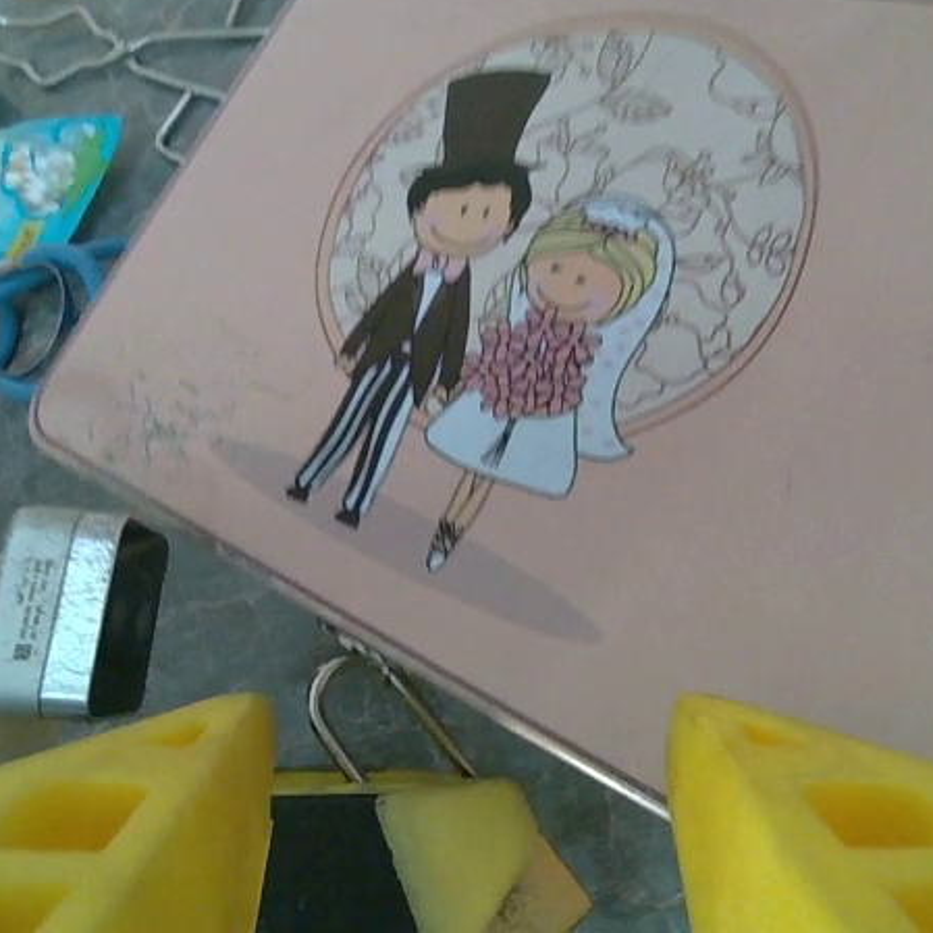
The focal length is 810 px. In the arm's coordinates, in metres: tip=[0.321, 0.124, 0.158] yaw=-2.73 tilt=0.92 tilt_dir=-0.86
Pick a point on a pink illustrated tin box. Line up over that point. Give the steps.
Pink illustrated tin box: pixel (776, 456)
Going straight down, the gripper lands at: (591, 749)
Gap right in the image ~ 0.037 m
Gap up in the image ~ 0.050 m
Image right, in the arm's axes = (cos(yaw), sin(yaw)) = (cos(-2.73), sin(-2.73)) = (-0.916, -0.400)
Image up, in the arm's axes = (-sin(yaw), cos(yaw)) = (0.400, -0.916)
Move = gap right * image right + gap up * image up = 0.037 * (-0.916, -0.400) + 0.050 * (0.400, -0.916) = (-0.014, -0.061) m
Target = tip + move = (0.321, 0.124) + (-0.014, -0.061) = (0.307, 0.063) m
Length of the move = sqrt((-0.014)**2 + (-0.061)**2) = 0.063 m
Lined up before the move (within 0.02 m)? 0.063 >= 0.02, so no
